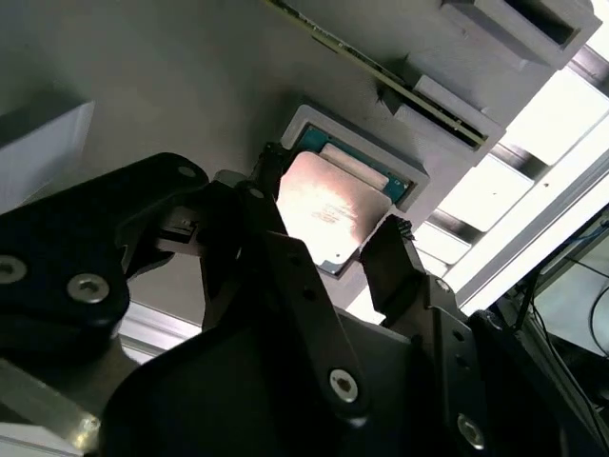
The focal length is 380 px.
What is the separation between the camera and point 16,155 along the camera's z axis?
111 mm

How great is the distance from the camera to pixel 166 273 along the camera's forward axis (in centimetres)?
18.8

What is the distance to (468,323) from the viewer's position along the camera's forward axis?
0.354 feet

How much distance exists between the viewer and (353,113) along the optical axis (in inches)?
5.60

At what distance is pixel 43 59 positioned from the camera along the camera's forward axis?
0.134 meters

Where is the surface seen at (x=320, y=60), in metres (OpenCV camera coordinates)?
(0.006, -0.058, 0.132)

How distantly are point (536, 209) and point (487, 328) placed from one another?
0.096 metres

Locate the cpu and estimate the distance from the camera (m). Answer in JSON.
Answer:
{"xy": [327, 206], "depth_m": 0.147}

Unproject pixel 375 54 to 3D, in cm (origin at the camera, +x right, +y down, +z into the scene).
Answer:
(2.5, -6.0, 13.1)

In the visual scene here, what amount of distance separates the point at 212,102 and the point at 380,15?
2.60 inches

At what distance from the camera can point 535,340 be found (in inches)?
39.87

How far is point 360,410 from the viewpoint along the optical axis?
6.0cm

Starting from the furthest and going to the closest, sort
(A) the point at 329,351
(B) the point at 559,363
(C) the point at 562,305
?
(C) the point at 562,305 > (B) the point at 559,363 > (A) the point at 329,351

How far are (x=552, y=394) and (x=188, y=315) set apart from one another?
0.168 m

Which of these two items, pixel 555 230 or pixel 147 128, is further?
pixel 555 230

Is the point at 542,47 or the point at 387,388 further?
the point at 542,47

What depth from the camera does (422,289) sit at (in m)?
0.116

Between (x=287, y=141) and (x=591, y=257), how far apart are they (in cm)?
123.7
